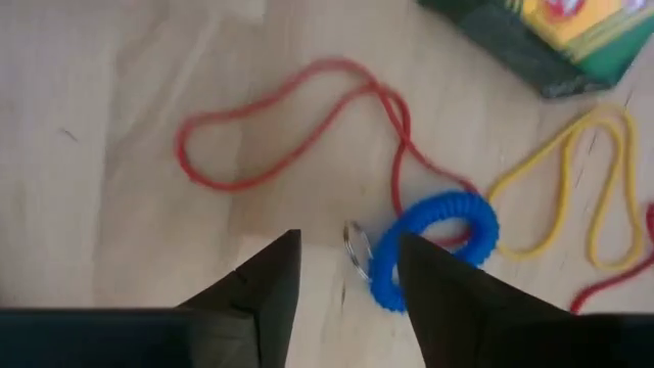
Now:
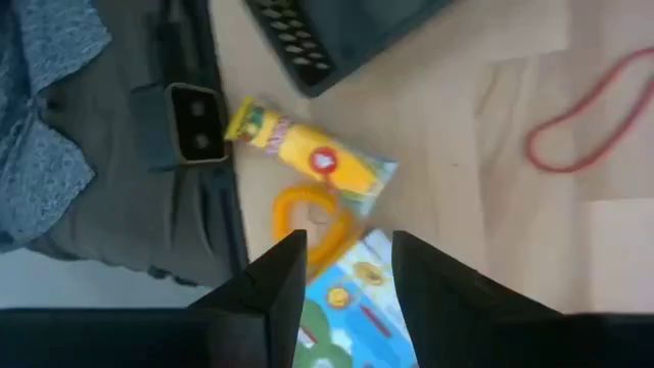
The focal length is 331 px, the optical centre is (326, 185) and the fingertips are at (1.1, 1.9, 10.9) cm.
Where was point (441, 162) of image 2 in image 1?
[51, 125]
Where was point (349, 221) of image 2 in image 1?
out of view
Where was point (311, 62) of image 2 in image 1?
out of view
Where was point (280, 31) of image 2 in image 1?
out of view
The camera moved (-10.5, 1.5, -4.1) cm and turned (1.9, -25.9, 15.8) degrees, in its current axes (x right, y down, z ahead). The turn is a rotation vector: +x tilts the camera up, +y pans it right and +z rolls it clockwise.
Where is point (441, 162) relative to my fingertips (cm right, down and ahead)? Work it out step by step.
Same point in image 1: (51, 125)
Lens distortion: small
Corrected for the turn = (51, 125) rotated by (-1.9, 25.9, -15.8) degrees = (241, 190)
Parallax in x = 241 - 441 = -200 px
Pixels from centre = 241 - 326 = -85 px
Depth = (focal length × move right - pixels from centre × move ahead) / parallax = (331 × (-10.5) - (-85) × (-4.1)) / (-200) = (-3475.5 - 348.5) / (-200) = -3824 / (-200) = 19.1 cm
Right of the camera = (x - centre x) × depth / focal length = (441 - 326) × 19.1 / 331 = 6.6 cm
Down from the camera = (y - centre y) × depth / focal length = (162 - 185) × 19.1 / 331 = -1.3 cm
From the fingertips = (right, down, depth) - fingertips = (6.6, -1.3, 19.1) - (1.1, 1.9, 10.9) = (5.5, -3.2, 8.2) cm
Would the fingertips close on that exact spot? no
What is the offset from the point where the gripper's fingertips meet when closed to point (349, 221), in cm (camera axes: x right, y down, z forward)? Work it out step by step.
Same point in image 1: out of view, so can't triangulate
Estimated depth ≈ 19.7 cm
Right of the camera = (x - centre x) × depth / focal length = (349 - 326) × 19.7 / 331 = 1.4 cm
Down from the camera = (y - centre y) × depth / focal length = (221 - 185) × 19.7 / 331 = 2.1 cm
From the fingertips = (right, down, depth) - fingertips = (1.4, 2.1, 19.7) - (1.1, 1.9, 10.9) = (0.3, 0.2, 8.8) cm
Would the fingertips close on that exact spot? no
